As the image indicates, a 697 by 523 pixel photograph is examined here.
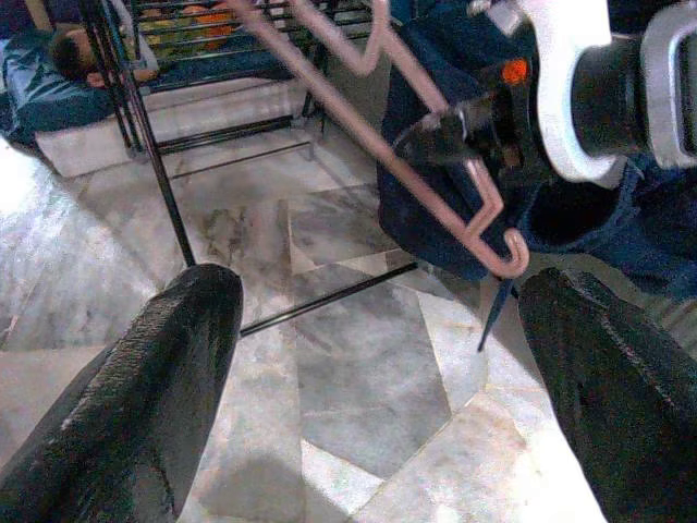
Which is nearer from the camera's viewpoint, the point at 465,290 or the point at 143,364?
the point at 143,364

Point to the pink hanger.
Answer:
(429, 194)

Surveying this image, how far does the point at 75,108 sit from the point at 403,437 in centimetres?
106.4

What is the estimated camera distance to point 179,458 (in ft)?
0.232

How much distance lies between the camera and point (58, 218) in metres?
1.056

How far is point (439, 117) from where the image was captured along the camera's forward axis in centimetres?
27.1

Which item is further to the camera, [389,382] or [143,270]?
[143,270]

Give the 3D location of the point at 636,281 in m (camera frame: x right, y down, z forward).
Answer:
(0.329, 0.024, 0.513)

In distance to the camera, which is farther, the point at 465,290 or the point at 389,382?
the point at 465,290

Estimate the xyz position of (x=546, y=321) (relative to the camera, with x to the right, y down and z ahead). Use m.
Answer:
(0.039, 0.012, 0.090)

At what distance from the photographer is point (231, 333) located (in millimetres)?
92

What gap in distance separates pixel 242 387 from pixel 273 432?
0.340 ft

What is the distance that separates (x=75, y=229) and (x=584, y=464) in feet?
3.915

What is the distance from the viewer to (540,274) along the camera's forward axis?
9.5 cm

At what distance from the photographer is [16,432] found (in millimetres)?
730

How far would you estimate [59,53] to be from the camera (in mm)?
1109

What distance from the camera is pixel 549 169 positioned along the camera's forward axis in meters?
0.221

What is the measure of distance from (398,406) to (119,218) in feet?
2.603
